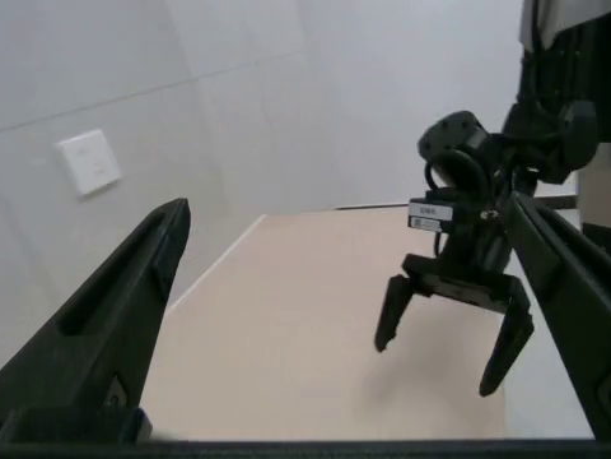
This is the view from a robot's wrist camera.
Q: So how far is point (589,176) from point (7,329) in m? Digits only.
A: 0.776
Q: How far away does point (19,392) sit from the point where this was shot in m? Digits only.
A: 0.068
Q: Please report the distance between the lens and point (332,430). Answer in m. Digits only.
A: 0.519
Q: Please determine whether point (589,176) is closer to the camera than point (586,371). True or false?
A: False
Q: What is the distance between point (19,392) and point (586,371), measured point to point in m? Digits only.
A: 0.110
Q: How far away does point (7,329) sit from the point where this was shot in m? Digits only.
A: 0.581
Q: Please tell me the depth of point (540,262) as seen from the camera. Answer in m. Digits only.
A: 0.105
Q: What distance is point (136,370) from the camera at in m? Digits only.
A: 0.090
